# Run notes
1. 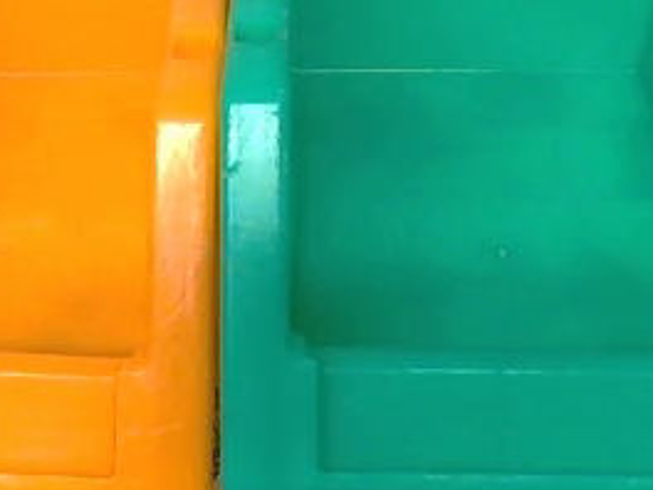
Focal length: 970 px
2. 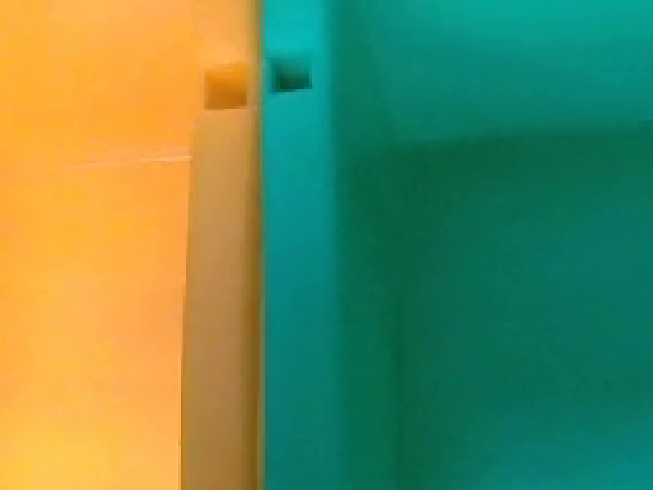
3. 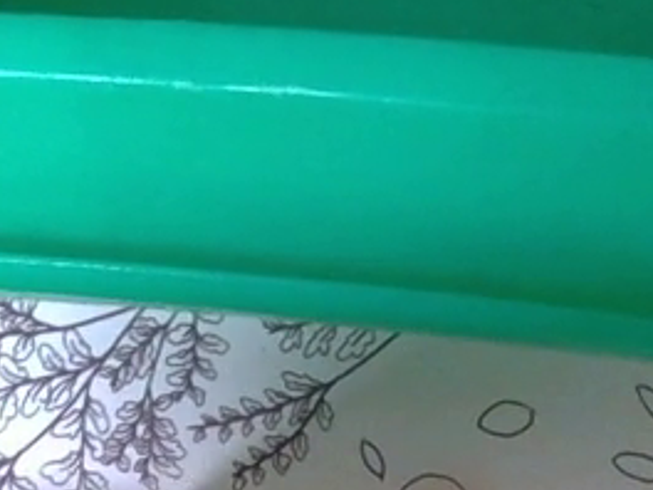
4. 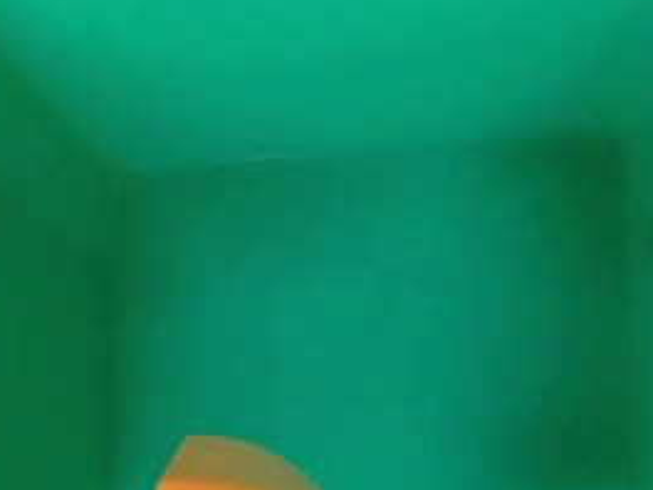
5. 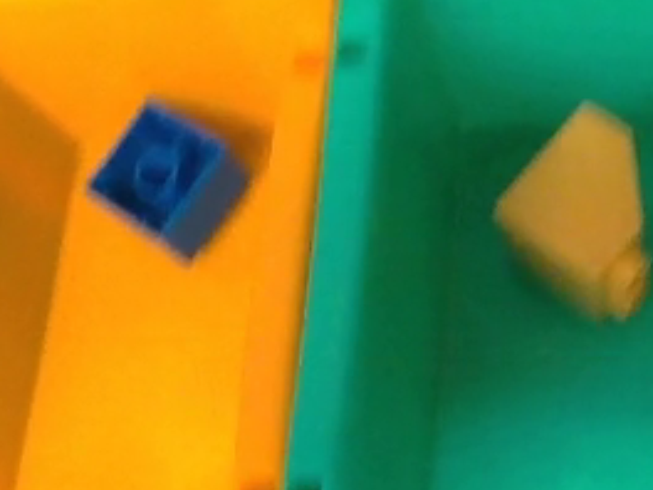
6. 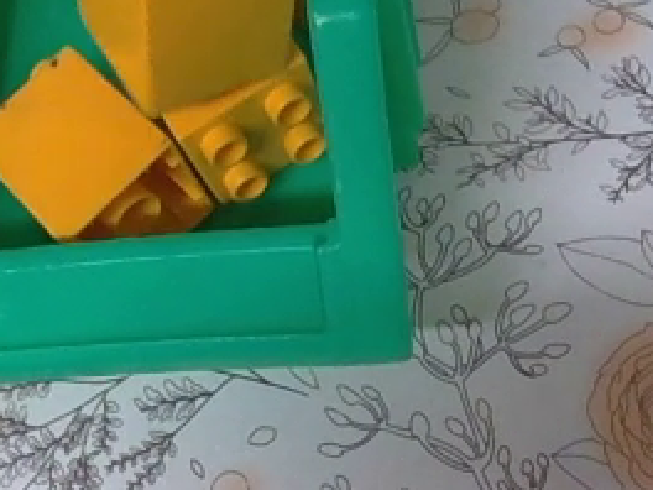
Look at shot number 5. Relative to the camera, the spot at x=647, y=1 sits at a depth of 20.8 cm.
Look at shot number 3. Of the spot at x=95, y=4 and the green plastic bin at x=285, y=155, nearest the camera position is the green plastic bin at x=285, y=155.
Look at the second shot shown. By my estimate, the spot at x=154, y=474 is 20.4 cm from the camera.
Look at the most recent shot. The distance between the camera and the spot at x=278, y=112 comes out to 20.6 cm.
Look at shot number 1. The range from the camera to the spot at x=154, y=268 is 15.0 cm.
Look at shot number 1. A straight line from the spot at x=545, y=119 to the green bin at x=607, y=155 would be 2.1 cm long.
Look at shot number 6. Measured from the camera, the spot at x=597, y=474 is 19.2 cm away.
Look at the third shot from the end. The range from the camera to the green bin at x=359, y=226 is 18.4 cm.
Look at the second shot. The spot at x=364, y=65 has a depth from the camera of 17.2 cm.
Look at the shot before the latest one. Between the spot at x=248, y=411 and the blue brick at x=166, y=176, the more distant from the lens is the blue brick at x=166, y=176.
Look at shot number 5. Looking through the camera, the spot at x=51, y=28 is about 24.6 cm away.
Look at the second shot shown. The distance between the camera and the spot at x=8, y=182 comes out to 23.2 cm.
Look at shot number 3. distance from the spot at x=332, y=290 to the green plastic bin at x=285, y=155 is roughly 1.4 cm
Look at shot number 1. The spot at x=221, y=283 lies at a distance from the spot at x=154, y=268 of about 1.1 cm.
